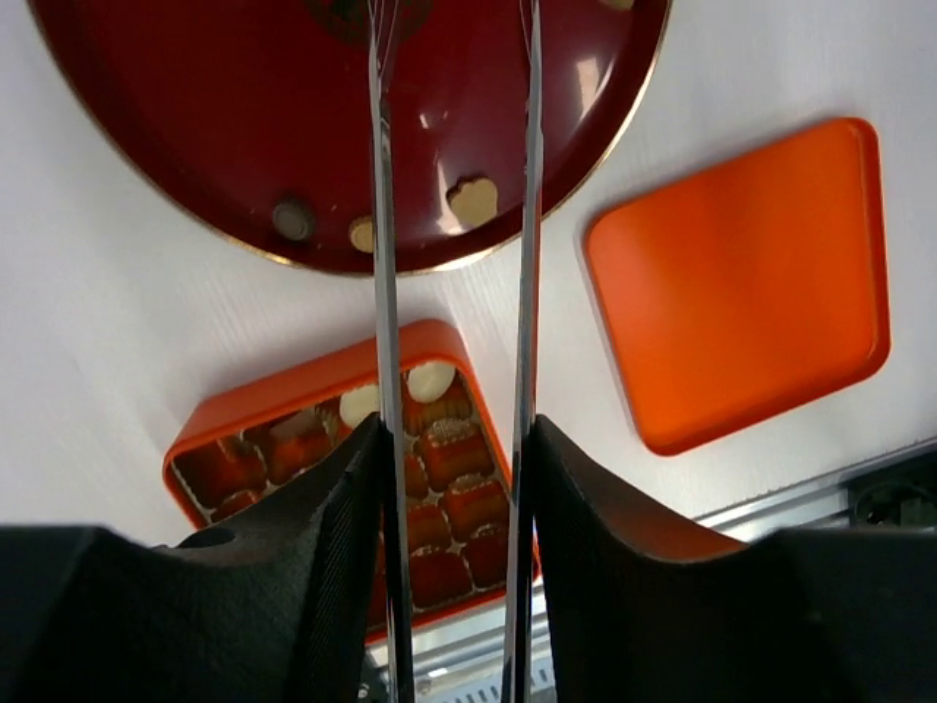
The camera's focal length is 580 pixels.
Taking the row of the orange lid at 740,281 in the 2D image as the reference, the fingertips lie below it.
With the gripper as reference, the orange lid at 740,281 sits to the right.
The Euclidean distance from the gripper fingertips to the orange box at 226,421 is 21.8 centimeters.
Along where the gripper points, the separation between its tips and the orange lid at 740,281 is 19.3 centimeters.
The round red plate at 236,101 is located 24.2 centimeters from the end effector's fingertips.
